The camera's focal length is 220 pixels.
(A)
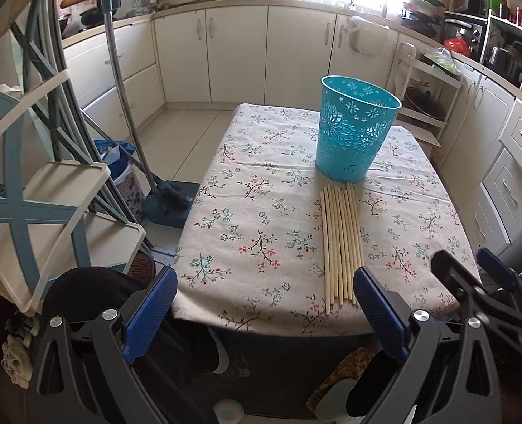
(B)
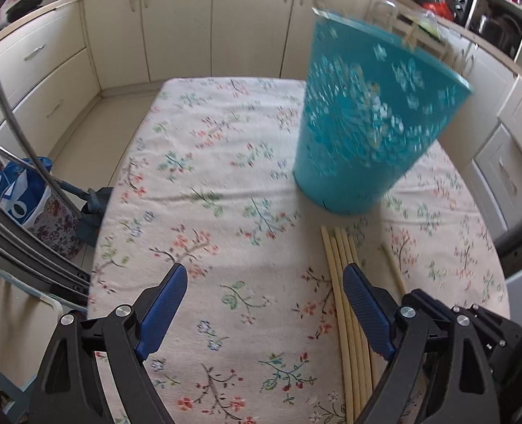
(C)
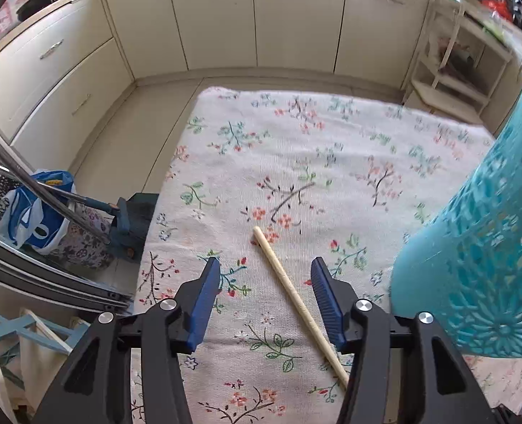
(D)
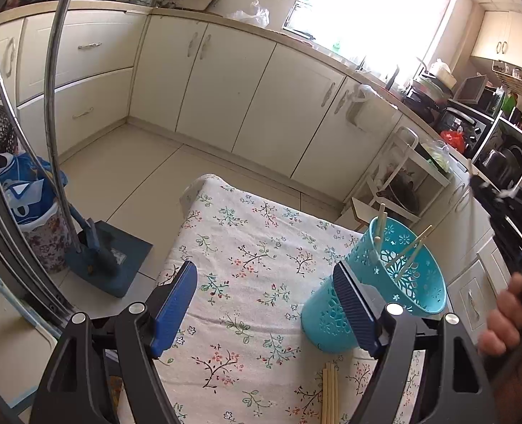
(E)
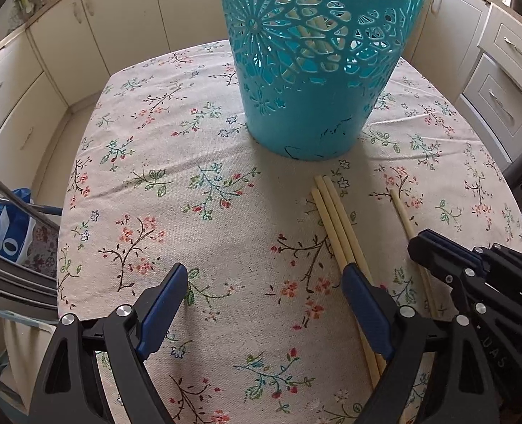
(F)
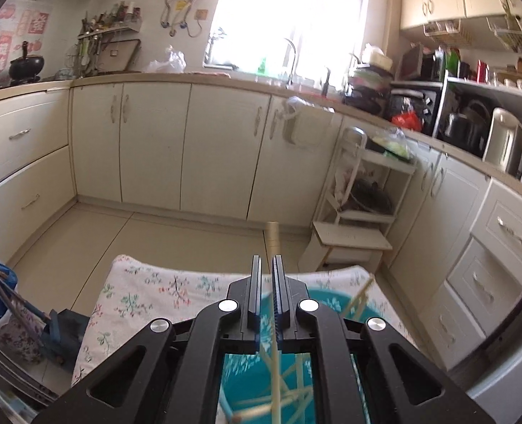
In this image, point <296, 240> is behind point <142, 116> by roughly 0.38 m.
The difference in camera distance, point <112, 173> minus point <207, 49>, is -0.17 m.
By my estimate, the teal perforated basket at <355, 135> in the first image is 0.29 m from the camera.
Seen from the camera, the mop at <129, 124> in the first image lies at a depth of 0.47 m.
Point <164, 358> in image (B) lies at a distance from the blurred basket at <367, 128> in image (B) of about 0.21 m.
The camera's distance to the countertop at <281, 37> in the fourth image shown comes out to 0.80 m.
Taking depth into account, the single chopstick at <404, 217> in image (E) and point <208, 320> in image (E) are 0.15 m apart.
